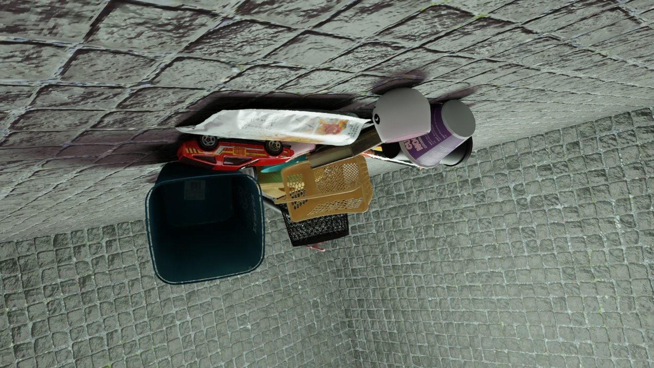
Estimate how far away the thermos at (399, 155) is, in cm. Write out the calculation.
Edges: (377, 153), (473, 146)
Real size across the line of sight ≈ 22.3 cm
Apparent size = √((473 − 377)² + (153 − 146)²) = 96 px
Focal length ≈ 470 px
Depth = focal length × real size ÷ apparent size = 470 × 22.3 ÷ 96 = 109.2 cm
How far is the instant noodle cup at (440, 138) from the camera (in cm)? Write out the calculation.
Edges: (407, 157), (469, 107)
Real size across the line of sight ≈ 16.4 cm
Apparent size = √((469 − 407)² + (157 − 107)²) = 80 px
Depth = focal length × real size ÷ apparent size = 470 × 16.4 ÷ 80 = 96.3 cm
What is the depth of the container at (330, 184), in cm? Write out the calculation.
Edges: (274, 202), (372, 187)
Real size across the line of sight ≈ 21.2 cm
Apparent size = √((372 − 274)² + (202 − 187)²) = 99 px
Depth = focal length × real size ÷ apparent size = 470 × 21.2 ÷ 99 = 100.6 cm
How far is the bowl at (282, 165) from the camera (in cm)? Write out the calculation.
Edges: (261, 172), (306, 158)
Real size across the line of sight ≈ 11.0 cm
Apparent size = √((306 − 261)² + (172 − 158)²) = 47 px
Depth = focal length × real size ÷ apparent size = 470 × 11.0 ÷ 47 = 110.0 cm
